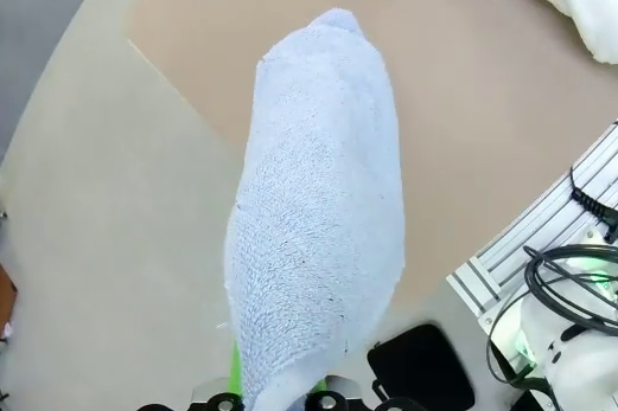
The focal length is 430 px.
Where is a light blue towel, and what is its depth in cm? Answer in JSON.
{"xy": [319, 225], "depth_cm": 14.0}
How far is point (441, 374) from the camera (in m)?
1.192
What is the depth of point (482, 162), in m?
0.439
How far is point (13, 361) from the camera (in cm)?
259.4
